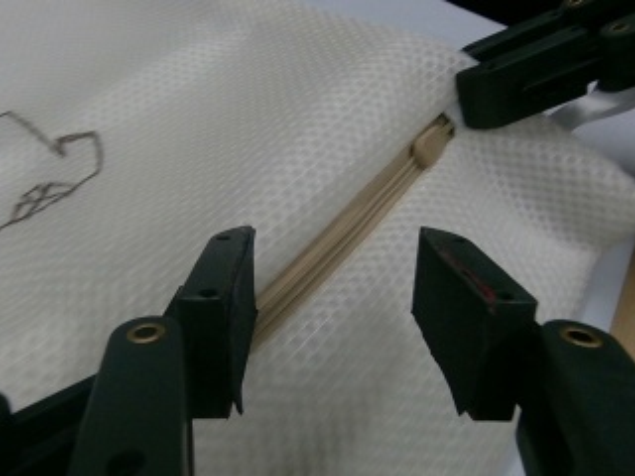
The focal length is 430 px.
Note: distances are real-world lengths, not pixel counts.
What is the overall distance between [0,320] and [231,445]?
0.09 m

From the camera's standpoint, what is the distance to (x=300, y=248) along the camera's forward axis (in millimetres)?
133

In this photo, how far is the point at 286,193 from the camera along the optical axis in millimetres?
136

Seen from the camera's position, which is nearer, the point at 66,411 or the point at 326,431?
the point at 66,411

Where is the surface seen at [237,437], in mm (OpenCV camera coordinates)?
(-18, 44, 93)

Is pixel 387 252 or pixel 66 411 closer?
pixel 66 411

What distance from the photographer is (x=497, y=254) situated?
0.15 m

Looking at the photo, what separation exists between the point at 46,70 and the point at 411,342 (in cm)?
21.8

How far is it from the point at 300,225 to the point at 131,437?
91mm

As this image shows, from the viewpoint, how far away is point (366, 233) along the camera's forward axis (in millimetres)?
134

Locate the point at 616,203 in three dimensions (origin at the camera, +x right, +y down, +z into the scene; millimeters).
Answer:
(108, -13, 162)

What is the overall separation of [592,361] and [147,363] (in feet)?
0.21

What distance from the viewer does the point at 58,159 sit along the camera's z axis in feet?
0.58

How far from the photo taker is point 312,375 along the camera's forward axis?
0.12 meters

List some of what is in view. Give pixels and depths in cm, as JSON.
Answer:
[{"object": "zipper", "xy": [340, 238], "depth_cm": 13.6}]

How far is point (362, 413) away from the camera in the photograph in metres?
0.11

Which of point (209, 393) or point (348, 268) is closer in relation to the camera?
point (209, 393)

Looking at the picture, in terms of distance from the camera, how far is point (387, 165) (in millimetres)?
152
